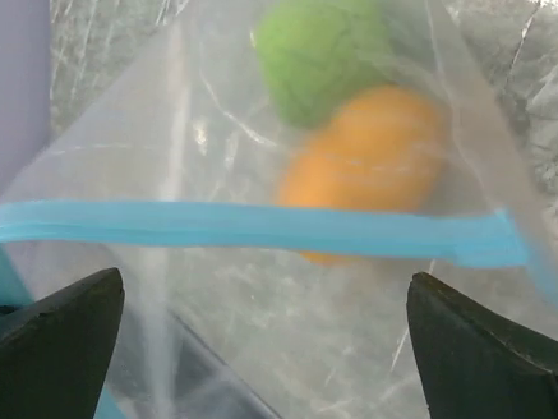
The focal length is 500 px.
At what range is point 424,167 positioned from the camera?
0.803 ft

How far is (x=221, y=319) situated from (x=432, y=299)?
326 mm

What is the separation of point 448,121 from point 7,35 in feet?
1.722

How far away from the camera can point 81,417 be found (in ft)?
0.389

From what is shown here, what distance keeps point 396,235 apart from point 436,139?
0.117 metres

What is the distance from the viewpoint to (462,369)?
0.103 meters

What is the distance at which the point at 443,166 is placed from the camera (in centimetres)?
24.6

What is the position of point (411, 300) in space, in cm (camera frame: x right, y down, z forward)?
(3.8, 2.6, 14.3)

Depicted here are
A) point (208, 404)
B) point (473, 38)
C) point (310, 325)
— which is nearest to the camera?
point (473, 38)

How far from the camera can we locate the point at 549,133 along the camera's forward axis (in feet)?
0.732

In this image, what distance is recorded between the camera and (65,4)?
1.731 feet

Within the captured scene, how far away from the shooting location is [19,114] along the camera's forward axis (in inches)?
23.98

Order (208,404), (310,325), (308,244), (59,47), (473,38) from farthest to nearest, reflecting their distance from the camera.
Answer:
1. (59,47)
2. (208,404)
3. (310,325)
4. (473,38)
5. (308,244)

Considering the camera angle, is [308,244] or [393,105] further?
[393,105]

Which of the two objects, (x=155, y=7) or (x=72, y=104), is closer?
(x=155, y=7)

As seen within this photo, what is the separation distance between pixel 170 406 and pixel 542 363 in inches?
17.93

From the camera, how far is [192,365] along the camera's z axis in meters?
0.464

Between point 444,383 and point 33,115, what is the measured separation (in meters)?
0.633

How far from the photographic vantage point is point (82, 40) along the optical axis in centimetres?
51.7

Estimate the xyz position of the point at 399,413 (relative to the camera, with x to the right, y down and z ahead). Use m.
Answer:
(0.075, 0.128, 0.310)

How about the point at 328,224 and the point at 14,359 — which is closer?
the point at 14,359

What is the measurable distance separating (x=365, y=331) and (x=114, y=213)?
233 millimetres

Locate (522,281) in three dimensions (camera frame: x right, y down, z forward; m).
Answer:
(0.119, 0.035, 0.243)
